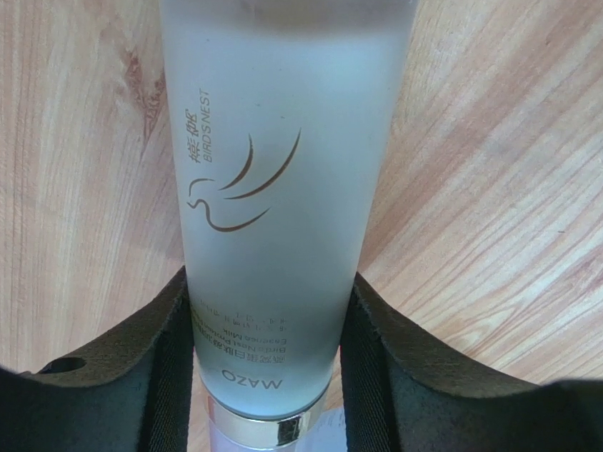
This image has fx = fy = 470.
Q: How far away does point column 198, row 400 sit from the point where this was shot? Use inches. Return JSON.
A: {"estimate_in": 8.4}
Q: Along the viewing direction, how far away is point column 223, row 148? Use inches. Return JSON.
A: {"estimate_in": 3.4}
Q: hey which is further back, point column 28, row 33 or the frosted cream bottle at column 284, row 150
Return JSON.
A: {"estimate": "point column 28, row 33"}
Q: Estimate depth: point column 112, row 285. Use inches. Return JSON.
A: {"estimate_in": 6.4}
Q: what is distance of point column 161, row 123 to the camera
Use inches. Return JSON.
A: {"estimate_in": 4.7}
